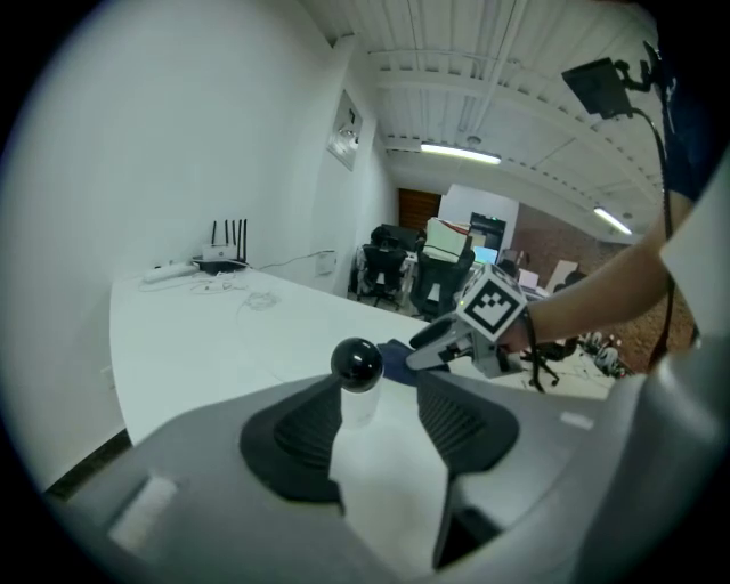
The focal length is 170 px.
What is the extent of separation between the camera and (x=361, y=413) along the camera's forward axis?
0.181m

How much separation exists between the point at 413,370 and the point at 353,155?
1.761m

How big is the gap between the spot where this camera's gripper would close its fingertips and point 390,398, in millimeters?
173

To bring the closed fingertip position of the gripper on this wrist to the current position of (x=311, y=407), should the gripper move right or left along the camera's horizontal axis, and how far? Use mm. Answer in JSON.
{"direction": "left", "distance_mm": 40}

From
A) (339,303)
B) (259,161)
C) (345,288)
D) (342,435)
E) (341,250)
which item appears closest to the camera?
(342,435)

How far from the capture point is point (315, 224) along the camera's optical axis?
1.185 meters

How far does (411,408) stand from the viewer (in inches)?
8.77

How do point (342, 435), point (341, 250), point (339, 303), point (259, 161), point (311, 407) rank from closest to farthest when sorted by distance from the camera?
point (311, 407)
point (342, 435)
point (339, 303)
point (259, 161)
point (341, 250)

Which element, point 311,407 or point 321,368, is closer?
point 311,407

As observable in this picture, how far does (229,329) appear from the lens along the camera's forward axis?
0.999 feet

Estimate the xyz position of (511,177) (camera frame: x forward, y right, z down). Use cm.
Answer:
(234.3, 260.9, -209.2)

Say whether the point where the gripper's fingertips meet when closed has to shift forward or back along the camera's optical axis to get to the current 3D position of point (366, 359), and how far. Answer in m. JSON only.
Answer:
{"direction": "forward", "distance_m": 0.063}

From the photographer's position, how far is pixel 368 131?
1462 mm

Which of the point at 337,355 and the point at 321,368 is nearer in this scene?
the point at 337,355

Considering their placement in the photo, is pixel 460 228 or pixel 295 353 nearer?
pixel 295 353

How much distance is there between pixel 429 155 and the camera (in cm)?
269.9

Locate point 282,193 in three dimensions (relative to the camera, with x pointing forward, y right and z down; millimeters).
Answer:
(1018, -621, -661)

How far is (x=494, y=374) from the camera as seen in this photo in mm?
205

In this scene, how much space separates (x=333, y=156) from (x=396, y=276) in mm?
1450

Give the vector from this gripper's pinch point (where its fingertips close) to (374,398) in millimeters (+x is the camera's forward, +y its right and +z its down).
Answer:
(80, -5, 82)

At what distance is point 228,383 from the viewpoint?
0.191 metres

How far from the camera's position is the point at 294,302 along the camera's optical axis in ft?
1.593

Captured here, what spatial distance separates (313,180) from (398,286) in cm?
156.7

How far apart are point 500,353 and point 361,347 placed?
0.626 feet

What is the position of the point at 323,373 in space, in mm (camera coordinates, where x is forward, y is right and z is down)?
(264, -81, 142)

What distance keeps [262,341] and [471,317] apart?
363 mm

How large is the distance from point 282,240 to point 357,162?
107.7cm
